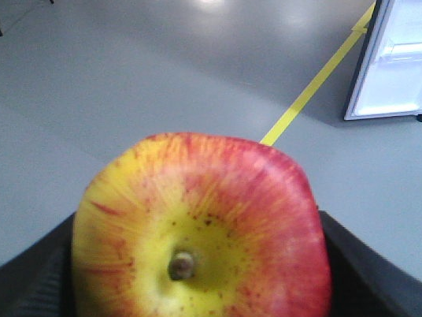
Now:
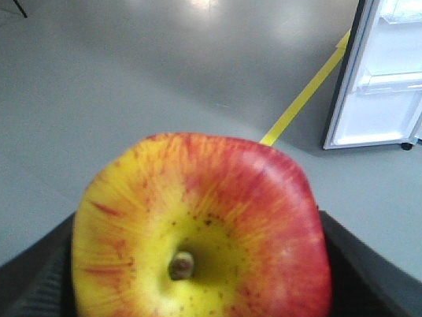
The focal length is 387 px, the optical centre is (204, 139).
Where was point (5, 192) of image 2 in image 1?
[46, 159]
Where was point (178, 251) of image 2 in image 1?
moved
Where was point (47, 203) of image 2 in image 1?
[87, 169]
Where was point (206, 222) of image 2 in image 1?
moved
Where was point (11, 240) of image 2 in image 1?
[56, 201]
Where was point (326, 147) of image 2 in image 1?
[347, 118]
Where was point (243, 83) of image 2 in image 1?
[264, 63]
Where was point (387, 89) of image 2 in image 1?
[408, 59]
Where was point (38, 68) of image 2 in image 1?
[67, 50]
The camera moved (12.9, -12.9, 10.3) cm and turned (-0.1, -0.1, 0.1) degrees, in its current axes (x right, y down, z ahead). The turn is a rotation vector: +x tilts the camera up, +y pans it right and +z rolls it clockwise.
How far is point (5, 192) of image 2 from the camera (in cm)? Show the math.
Same point in image 1: (46, 159)
Lens distortion: small
Corrected for the turn = (46, 159) rotated by (0.1, 0.1, -0.1) degrees = (47, 159)
Parallax in x = 47 − 5 = 42 px
Pixels from centre = 47 − 204 = -157 px
Depth = (focal length × move right − pixels from centre × move ahead) ÷ parallax = (387 × 12.9 − (-157) × 10.3) ÷ 42 = (4992.3 − (-1617.1)) ÷ 42 = 6609.4 ÷ 42 = 157.4 cm
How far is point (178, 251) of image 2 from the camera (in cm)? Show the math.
Same point in image 1: it moved, so can't triangulate
Depth ≈ 9.6 cm
